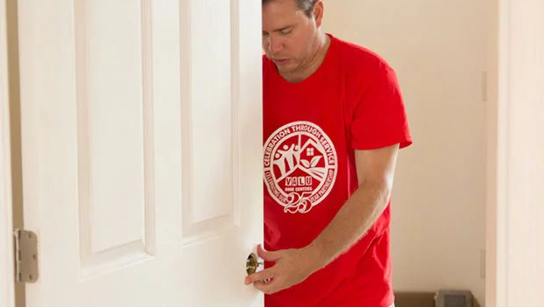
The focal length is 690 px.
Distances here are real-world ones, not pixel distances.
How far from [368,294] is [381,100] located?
492 millimetres

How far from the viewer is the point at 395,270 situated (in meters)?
3.36

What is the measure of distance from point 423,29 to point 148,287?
2.38 metres

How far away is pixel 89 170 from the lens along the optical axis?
108 cm

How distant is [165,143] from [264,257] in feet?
1.48

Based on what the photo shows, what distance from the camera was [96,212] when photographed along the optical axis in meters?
1.10

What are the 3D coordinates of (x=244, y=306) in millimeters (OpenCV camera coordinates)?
(-63, 344, 1555)

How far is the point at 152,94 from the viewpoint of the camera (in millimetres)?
1227

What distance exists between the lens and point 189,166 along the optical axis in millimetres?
1356

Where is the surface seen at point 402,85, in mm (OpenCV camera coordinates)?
(624, -325, 3290)

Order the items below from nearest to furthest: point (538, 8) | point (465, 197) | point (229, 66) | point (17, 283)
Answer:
point (538, 8) → point (17, 283) → point (229, 66) → point (465, 197)

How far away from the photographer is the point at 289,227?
5.87 ft

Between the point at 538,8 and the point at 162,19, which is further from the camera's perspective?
the point at 162,19

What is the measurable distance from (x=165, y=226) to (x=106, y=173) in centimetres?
21

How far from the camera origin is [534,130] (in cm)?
82

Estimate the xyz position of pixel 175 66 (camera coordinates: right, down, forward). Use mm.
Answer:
(-182, -164, 1297)

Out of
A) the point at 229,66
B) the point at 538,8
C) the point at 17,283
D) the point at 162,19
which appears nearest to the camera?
the point at 538,8

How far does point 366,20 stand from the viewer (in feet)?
10.8

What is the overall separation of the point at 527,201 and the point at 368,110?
887 mm

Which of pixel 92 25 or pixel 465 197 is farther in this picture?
pixel 465 197

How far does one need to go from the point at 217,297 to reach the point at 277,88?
0.61 meters

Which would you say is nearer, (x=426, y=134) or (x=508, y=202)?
(x=508, y=202)

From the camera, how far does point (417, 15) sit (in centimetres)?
327
